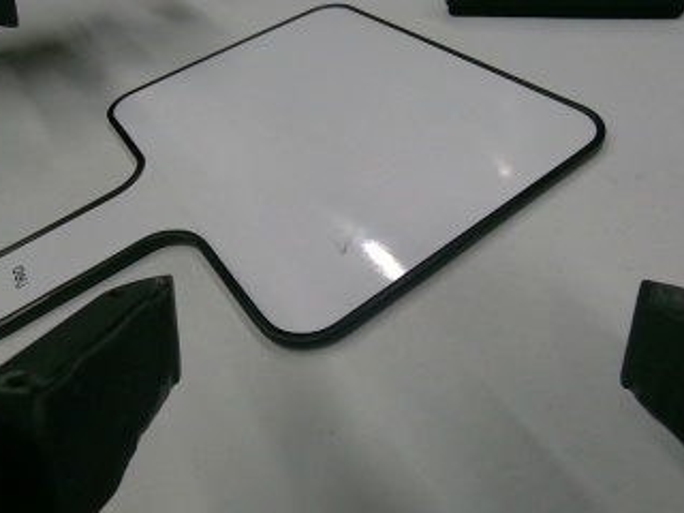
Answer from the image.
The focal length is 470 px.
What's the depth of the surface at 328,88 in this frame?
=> 23.8 cm
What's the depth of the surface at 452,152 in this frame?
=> 19.2 cm
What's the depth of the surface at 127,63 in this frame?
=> 29.9 cm
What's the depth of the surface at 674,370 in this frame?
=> 7.3 cm
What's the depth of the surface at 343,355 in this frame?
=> 14.5 cm
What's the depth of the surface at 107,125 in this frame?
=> 25.3 cm
